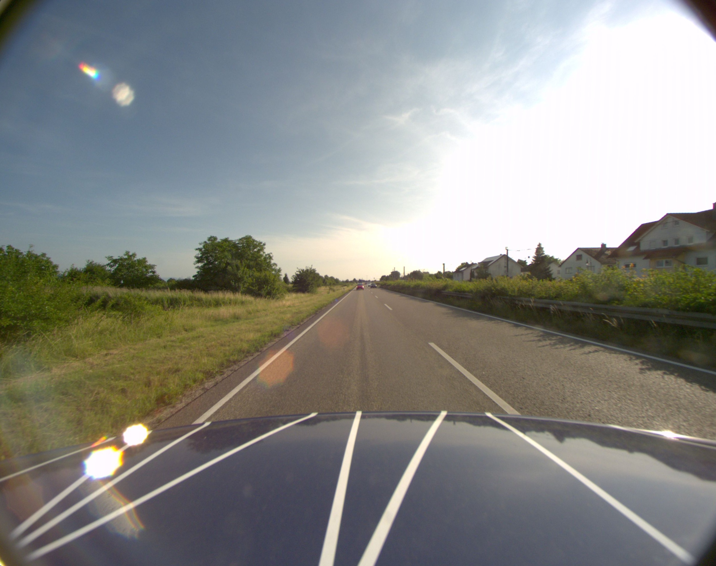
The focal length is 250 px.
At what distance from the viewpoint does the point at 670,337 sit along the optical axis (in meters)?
5.36

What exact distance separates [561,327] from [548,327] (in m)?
0.54

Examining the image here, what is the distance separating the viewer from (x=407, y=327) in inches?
359

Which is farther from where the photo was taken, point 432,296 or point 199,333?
point 432,296

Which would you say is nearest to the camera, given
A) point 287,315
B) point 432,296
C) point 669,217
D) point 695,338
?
point 695,338

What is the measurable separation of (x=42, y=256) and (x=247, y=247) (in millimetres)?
27252

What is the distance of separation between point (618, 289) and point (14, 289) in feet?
54.4

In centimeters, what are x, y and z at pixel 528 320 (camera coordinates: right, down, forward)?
(596, 122, 885)

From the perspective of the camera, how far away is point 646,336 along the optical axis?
5.76 metres

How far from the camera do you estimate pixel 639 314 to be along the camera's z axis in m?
5.76

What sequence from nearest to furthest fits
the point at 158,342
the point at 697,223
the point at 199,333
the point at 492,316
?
the point at 158,342, the point at 199,333, the point at 492,316, the point at 697,223

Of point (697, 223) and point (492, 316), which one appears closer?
point (492, 316)

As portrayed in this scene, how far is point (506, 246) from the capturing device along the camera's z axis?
4057cm

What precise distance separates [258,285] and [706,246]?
53553 mm

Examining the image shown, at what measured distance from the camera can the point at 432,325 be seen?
9349 millimetres

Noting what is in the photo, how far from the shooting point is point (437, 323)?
32.4 feet

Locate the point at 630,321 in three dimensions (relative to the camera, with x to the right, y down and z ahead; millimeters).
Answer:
(6478, 848, 6007)

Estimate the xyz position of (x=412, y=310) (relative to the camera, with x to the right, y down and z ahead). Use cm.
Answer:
(301, 141, 1424)

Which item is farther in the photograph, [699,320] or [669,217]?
[669,217]

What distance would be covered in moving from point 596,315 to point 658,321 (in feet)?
4.54

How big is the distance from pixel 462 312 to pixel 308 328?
7.89 metres

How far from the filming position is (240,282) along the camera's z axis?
3295cm

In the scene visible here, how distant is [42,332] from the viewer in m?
6.55
